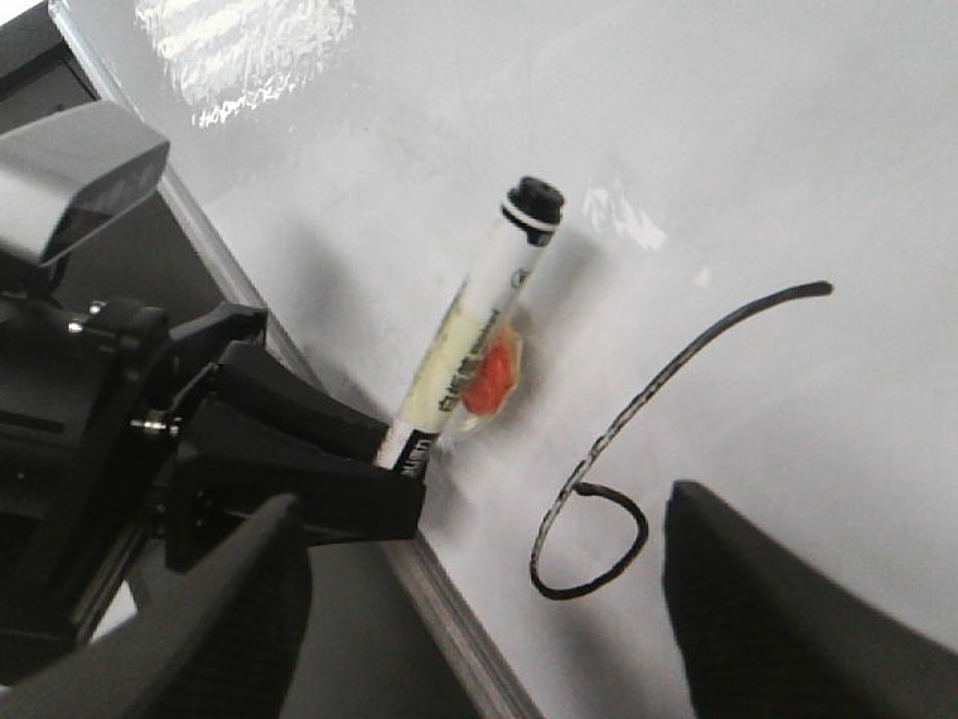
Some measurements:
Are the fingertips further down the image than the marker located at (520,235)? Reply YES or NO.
YES.

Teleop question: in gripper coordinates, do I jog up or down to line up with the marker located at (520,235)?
Up.

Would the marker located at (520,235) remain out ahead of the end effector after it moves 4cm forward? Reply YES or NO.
YES.

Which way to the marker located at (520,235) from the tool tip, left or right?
Right.

